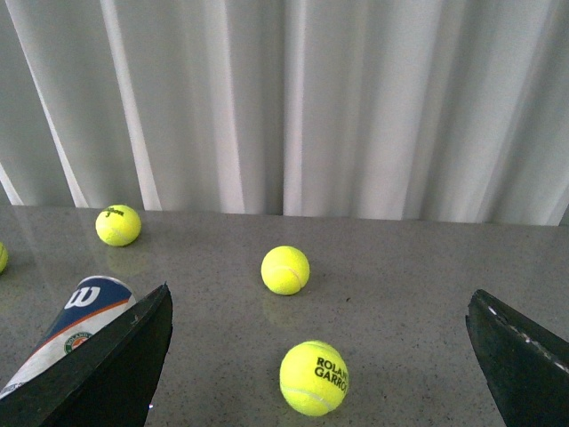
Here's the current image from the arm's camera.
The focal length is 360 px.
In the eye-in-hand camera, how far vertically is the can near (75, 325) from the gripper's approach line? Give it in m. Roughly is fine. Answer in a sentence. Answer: Relative to where the jaws point in the wrist view, the can near (75, 325) is 0.20 m down.
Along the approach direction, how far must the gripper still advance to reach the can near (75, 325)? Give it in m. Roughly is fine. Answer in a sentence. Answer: The can near (75, 325) lies ahead of the gripper tips, along the gripper axis, by 0.18 m.
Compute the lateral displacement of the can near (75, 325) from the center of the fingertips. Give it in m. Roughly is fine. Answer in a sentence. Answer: The lateral offset of the can near (75, 325) from the gripper fingertips is 0.22 m to the left.
